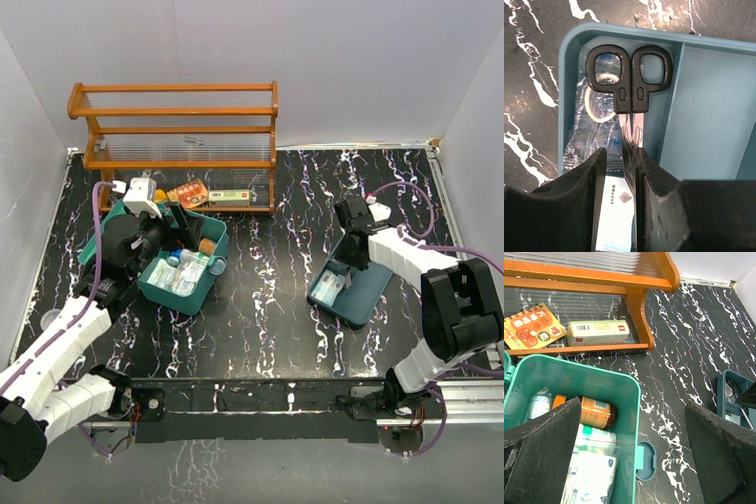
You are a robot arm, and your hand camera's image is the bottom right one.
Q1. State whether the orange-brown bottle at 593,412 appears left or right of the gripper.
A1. left

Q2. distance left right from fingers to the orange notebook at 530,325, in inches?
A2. left 7.7 in

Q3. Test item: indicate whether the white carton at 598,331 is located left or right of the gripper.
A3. left

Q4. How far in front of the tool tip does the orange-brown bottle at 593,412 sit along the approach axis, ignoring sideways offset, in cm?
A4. around 8.6 cm

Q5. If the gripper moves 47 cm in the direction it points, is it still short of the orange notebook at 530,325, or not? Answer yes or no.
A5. no

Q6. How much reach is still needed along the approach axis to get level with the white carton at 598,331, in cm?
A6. around 23.4 cm

